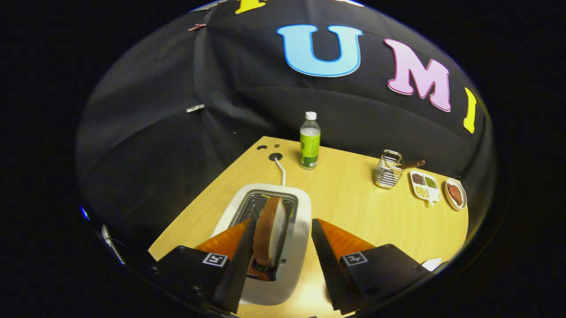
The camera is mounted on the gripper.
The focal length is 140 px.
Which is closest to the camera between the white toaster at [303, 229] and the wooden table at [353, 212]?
The white toaster
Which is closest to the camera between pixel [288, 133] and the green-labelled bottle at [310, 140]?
The green-labelled bottle at [310, 140]
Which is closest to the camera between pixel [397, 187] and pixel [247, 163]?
Pixel [397, 187]
